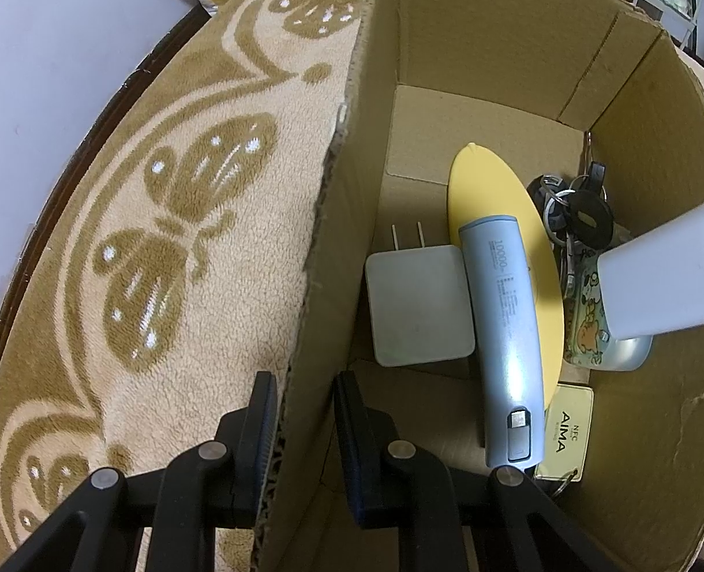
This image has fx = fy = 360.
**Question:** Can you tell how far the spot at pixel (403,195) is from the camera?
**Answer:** 0.187 m

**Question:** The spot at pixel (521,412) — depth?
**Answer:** 0.131 m

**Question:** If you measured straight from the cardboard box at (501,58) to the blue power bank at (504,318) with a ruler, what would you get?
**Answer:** 0.142 m

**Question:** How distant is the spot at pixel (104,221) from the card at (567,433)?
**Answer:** 0.347 m

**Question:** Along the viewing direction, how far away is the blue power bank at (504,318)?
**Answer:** 0.137 m

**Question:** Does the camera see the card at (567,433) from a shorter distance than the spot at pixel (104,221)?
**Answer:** yes

